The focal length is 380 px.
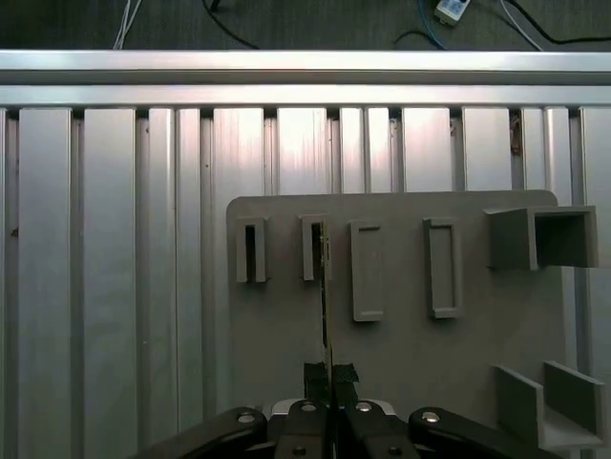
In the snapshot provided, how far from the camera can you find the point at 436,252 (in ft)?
0.735

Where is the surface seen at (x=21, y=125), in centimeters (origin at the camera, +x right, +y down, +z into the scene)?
(-17.5, -6.8, 23.2)

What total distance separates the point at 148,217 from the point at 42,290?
0.077 meters

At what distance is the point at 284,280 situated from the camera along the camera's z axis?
0.747 feet

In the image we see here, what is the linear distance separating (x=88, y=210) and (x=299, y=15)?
1.079 metres

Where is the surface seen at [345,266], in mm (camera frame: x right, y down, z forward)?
(25, 19, 228)

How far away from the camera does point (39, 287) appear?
9.01 inches

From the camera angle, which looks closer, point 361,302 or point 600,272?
point 361,302

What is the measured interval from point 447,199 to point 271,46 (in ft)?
3.369

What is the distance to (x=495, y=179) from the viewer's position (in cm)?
24.2

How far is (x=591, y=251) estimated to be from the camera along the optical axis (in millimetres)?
198

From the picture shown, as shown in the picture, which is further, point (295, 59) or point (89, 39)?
point (89, 39)

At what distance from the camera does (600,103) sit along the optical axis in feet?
0.813

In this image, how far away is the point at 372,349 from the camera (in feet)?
0.751

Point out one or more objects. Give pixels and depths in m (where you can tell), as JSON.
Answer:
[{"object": "grey fixture plate", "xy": [410, 367], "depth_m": 0.229}, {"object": "narrow holder", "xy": [314, 249]}]

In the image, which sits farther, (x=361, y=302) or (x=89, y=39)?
(x=89, y=39)

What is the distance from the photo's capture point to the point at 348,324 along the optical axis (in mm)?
229

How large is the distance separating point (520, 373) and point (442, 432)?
16.6 cm
